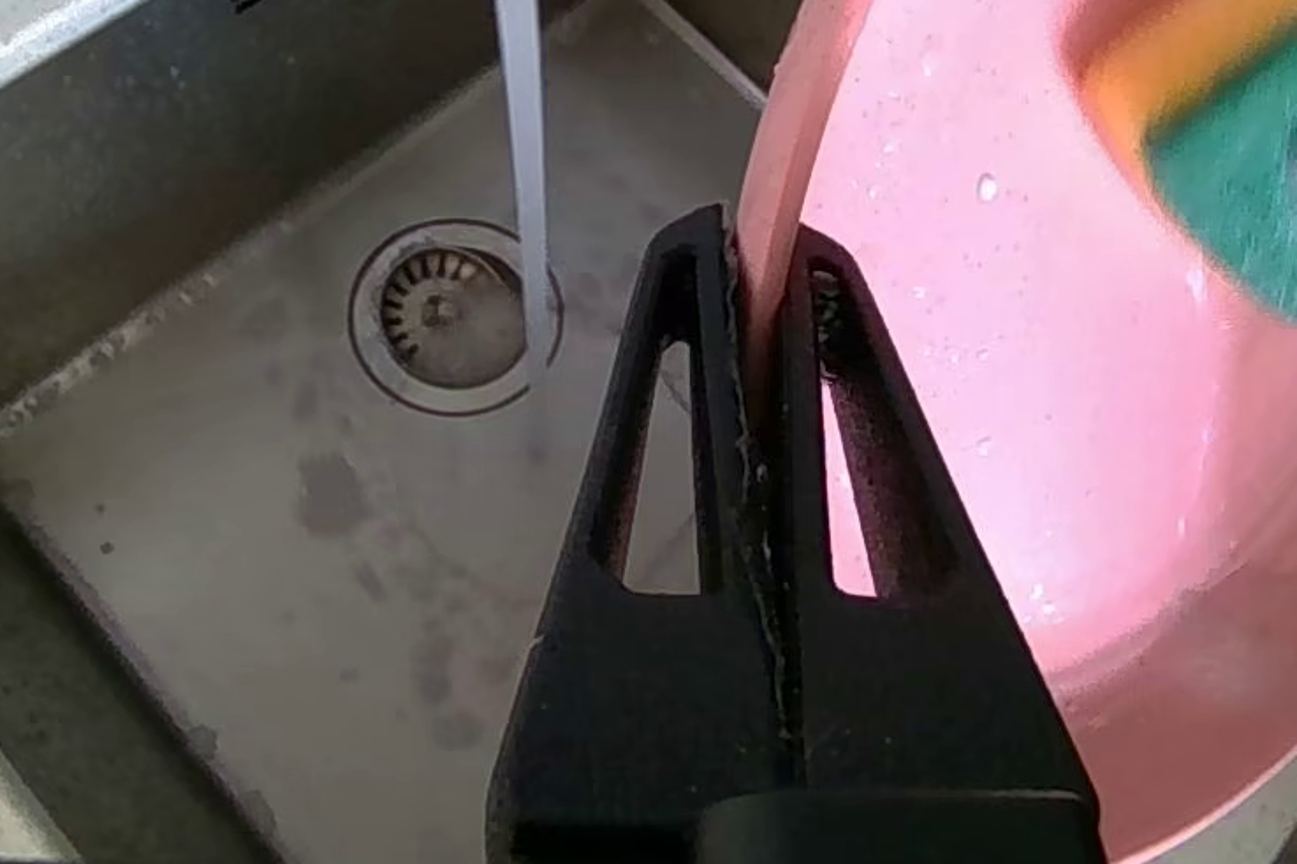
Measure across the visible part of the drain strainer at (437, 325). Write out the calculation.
Physical span ~ 11.2 cm
Endpoints: (428, 224), (445, 414)
Apparent span = sqrt((445 - 428)**2 + (414 - 224)**2) = 191 px
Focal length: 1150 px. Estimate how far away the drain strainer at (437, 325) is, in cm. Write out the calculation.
Distance from the camera = focal length * physical span / apparent span = 1150 * 11.2 / 191 = 67.4 cm
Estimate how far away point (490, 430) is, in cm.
62.3
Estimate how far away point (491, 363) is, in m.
0.636
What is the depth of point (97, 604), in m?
0.566
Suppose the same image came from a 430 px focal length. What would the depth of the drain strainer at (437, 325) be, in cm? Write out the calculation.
Distance from the camera = focal length * physical span / apparent span = 430 * 11.2 / 191 = 25.2 cm
